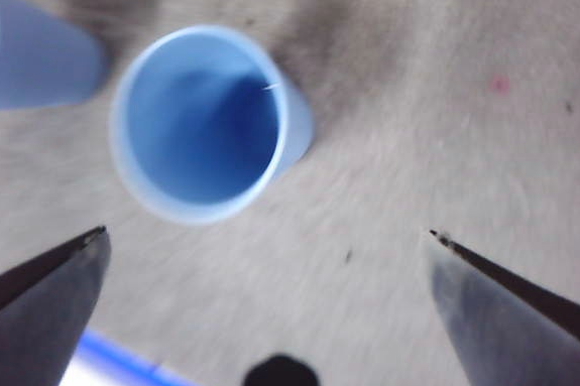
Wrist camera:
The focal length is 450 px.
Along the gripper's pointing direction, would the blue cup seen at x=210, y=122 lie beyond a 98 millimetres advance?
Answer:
yes
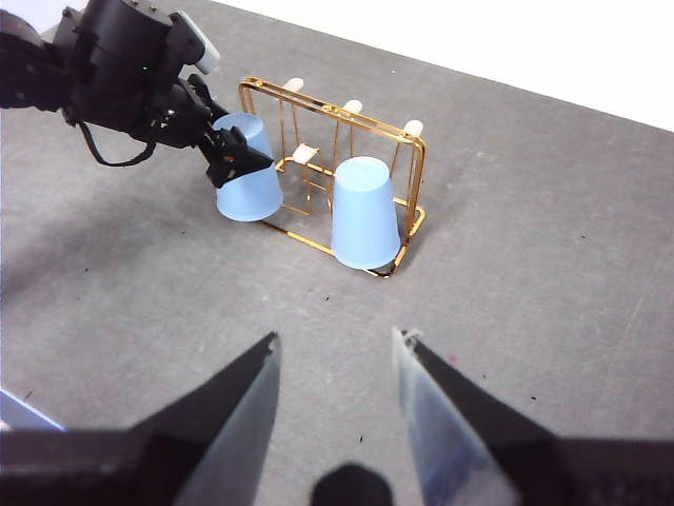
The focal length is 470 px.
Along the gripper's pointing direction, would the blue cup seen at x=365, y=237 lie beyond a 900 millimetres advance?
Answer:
no
